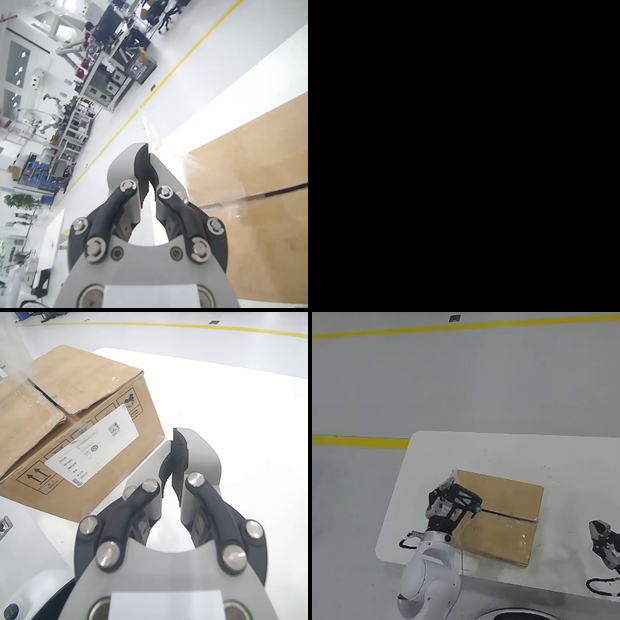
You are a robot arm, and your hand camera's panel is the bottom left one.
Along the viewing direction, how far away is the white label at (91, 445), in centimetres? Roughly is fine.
24 centimetres
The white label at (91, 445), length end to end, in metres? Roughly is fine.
0.13 metres
